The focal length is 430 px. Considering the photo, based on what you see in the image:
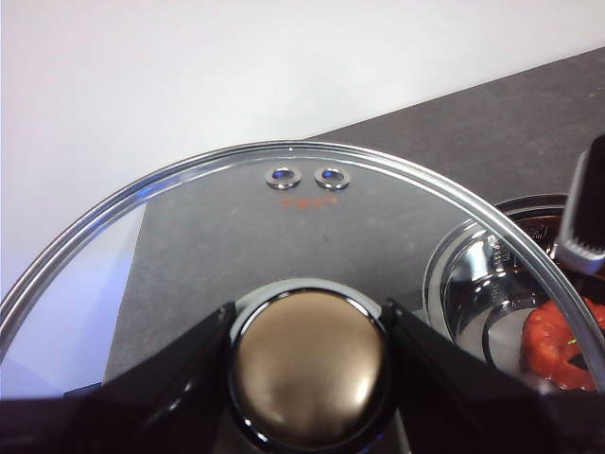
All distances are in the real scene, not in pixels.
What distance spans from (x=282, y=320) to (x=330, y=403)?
0.023m

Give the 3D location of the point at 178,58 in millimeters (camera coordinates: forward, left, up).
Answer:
(713, 217, 280)

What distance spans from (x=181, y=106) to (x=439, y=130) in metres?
0.465

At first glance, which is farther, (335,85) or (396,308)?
(335,85)

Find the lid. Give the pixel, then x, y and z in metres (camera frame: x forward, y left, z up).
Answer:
(237, 218), at (0.730, 0.123, 0.016)

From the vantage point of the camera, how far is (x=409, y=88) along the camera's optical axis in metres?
0.822

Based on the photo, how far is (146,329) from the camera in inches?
24.54

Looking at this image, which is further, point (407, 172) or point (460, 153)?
point (460, 153)

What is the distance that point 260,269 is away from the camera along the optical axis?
24.62 inches

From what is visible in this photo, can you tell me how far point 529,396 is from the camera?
0.061 metres

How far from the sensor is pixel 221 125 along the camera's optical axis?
0.813 meters

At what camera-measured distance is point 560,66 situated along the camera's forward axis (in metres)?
0.813

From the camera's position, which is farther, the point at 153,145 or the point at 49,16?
the point at 153,145

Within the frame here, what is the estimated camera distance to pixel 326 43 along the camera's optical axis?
2.416 ft

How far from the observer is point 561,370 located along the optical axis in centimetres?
36.4

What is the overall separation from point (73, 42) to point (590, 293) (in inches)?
30.14

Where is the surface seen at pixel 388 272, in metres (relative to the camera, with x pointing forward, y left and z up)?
(0.563, -0.103, -0.059)

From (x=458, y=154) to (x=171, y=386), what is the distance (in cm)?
71.0
